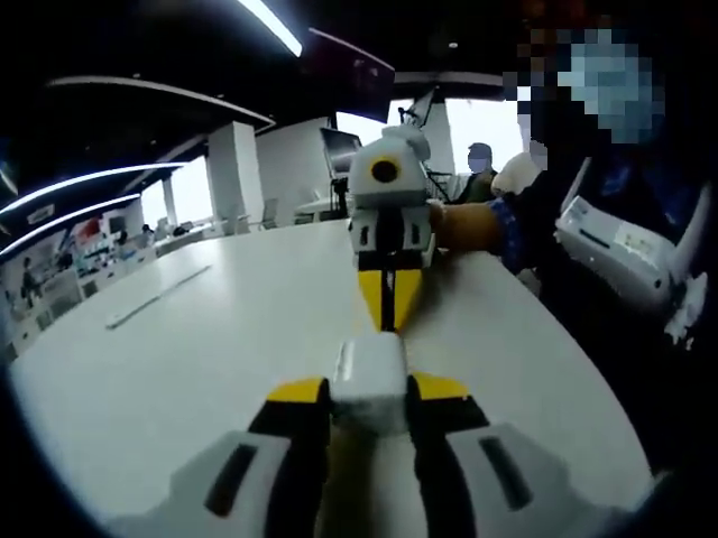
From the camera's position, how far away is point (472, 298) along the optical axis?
0.708ft

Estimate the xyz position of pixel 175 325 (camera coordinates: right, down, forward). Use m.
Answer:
(-0.239, 0.074, 0.225)

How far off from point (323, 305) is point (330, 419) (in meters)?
0.148

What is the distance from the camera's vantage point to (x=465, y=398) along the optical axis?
79mm

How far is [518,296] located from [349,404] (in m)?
0.202

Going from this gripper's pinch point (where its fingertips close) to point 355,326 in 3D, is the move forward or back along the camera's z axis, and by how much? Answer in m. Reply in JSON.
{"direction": "forward", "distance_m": 0.078}

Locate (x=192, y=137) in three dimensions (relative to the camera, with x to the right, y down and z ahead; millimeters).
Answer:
(-3477, -2660, 3311)

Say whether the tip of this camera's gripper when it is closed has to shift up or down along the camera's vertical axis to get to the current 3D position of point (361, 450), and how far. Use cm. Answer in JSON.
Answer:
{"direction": "down", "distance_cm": 3.9}

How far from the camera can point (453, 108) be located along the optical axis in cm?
366.2

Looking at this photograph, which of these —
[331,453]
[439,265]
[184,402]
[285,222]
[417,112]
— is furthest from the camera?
[285,222]

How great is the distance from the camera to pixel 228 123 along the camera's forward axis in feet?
11.025

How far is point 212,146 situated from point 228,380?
16.759ft

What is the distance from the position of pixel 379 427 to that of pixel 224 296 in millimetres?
298

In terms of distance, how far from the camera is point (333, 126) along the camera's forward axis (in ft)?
3.170

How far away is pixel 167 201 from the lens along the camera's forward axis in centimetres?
480.5

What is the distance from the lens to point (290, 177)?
462.8 cm

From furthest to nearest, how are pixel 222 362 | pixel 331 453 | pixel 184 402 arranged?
1. pixel 222 362
2. pixel 184 402
3. pixel 331 453

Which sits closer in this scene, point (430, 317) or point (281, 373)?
point (281, 373)

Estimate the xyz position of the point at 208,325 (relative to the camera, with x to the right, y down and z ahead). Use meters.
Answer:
(-0.178, 0.066, 0.224)

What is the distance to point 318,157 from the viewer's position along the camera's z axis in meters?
4.412

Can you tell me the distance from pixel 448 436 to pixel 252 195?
15.766ft

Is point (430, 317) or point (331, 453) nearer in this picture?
point (331, 453)

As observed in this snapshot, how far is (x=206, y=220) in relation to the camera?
4.729 m

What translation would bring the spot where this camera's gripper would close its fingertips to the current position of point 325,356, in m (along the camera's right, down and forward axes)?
(-0.025, 0.016, 0.043)

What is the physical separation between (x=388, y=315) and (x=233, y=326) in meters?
0.164

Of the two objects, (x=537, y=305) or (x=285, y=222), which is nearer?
(x=537, y=305)

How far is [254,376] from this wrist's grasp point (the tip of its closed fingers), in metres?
0.087
